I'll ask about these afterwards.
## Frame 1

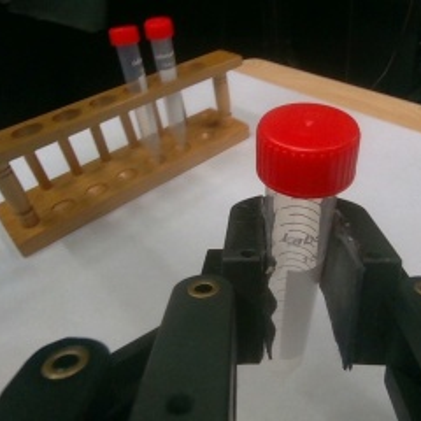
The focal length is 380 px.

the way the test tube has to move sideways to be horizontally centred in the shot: left.
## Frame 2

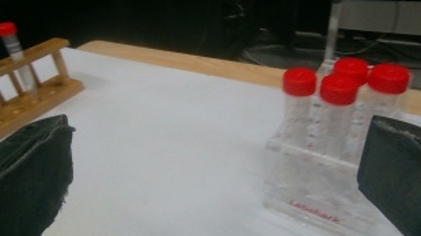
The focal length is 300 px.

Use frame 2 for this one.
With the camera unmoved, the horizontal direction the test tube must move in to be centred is right.
